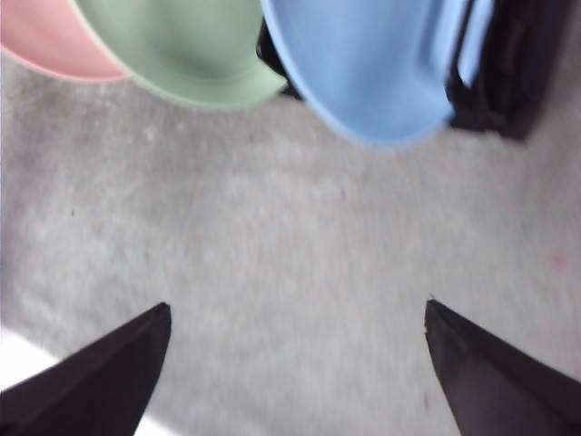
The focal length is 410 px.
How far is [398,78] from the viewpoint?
0.272 meters

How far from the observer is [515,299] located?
28.7 cm

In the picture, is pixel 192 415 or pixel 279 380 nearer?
pixel 279 380

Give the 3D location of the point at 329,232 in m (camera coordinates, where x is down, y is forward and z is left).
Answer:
(0.014, 0.339, -0.027)

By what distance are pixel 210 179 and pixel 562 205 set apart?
0.929 ft

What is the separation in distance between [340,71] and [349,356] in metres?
0.215

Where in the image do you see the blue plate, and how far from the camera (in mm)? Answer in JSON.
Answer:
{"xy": [363, 63], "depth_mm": 252}

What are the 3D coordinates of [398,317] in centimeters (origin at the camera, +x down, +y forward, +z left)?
(7.7, 31.4, -7.8)

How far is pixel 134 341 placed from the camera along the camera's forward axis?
9.9cm

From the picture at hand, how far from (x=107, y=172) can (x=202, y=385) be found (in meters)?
0.238

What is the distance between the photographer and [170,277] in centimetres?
39.3

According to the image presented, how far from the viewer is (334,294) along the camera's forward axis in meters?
0.334

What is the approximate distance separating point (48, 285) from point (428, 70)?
437 millimetres

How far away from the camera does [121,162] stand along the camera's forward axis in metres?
0.426

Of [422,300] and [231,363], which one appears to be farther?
[231,363]

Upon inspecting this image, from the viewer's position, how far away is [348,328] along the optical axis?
12.90 inches

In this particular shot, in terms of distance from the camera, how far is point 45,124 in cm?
47.1

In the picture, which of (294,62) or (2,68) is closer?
(294,62)
